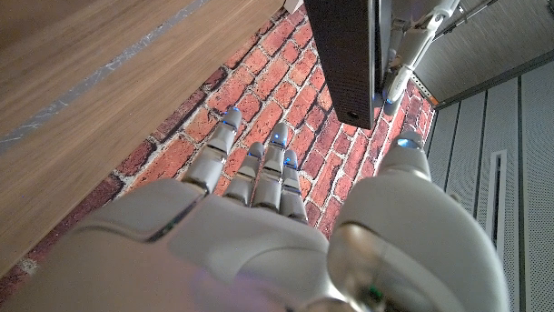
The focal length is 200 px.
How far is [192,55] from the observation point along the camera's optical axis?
0.445 meters

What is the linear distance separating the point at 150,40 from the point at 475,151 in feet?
6.632

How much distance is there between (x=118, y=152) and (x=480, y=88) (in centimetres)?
255.2

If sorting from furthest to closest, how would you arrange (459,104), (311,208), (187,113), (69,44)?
1. (459,104)
2. (311,208)
3. (187,113)
4. (69,44)

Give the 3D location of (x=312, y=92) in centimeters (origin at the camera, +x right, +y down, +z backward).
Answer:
(13.7, -22.1, -76.1)

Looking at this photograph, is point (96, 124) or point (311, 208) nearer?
point (96, 124)

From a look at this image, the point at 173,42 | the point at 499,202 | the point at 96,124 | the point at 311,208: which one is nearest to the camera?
the point at 96,124

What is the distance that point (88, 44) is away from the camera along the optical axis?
0.238 m

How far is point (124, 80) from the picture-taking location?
1.057ft

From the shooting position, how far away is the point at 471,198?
4.164 feet

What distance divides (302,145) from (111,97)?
1.644 ft

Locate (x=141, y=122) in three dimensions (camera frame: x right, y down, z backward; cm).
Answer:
(-28.7, -6.6, -44.3)

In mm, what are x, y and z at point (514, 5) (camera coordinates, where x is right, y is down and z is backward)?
(1613, -945, -1325)

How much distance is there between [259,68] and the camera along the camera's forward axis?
2.283ft

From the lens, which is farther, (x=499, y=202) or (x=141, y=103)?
(x=499, y=202)

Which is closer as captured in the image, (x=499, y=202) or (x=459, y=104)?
(x=499, y=202)

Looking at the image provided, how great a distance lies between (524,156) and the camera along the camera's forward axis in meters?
1.172

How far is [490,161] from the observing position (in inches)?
51.83

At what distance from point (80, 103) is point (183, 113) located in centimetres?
29.0

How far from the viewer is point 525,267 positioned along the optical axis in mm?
892

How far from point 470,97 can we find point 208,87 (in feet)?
7.606

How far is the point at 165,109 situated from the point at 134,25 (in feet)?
0.825

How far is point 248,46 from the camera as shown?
70.3cm
